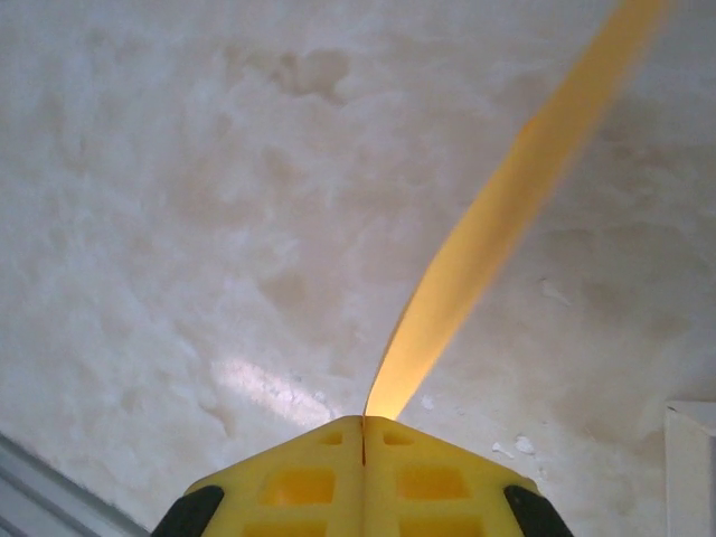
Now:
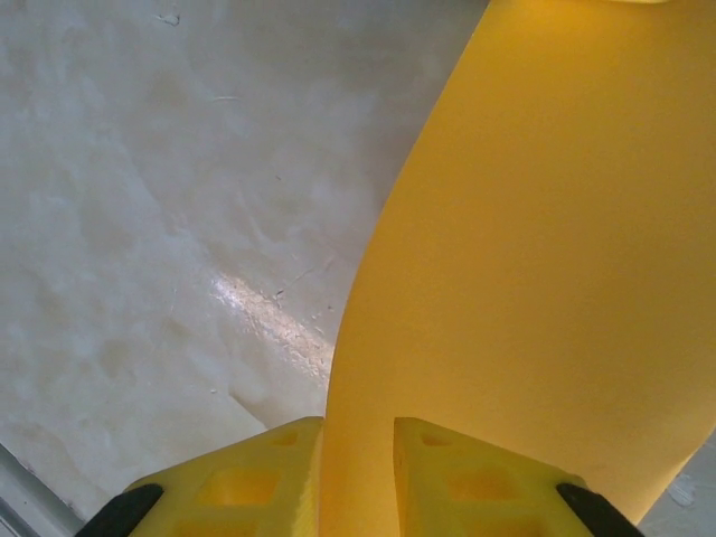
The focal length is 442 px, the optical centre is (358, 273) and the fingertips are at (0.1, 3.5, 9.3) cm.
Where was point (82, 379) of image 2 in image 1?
[112, 419]
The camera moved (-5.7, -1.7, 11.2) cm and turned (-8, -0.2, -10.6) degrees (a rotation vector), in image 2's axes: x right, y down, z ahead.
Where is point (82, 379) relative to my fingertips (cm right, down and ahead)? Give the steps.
Same point in image 1: (112, 419)
Lens distortion: small
Corrected for the turn = (112, 419) rotated by (8, 0.2, 10.6) degrees = (104, 308)
Disparity in y = 308 - 379 = -71 px
Pixels from centre = 308 - 273 = 35 px
Depth = (focal length * move down - pixels from centre * move ahead) / disparity = (442 * (-1.7) - 35 * 11.2) / (-71) = (-751.4 - 392) / (-71) = -1143.4 / (-71) = 16.1 cm
Right of the camera ≈ -10.2 cm
Down from the camera ≈ 3.9 cm
From the fingertips = (right, down, depth) - fingertips = (-10.2, 3.9, 16.1) - (0.1, 3.5, 9.3) = (-10.3, 0.4, 6.8) cm
Is that point where the fingertips would close? no
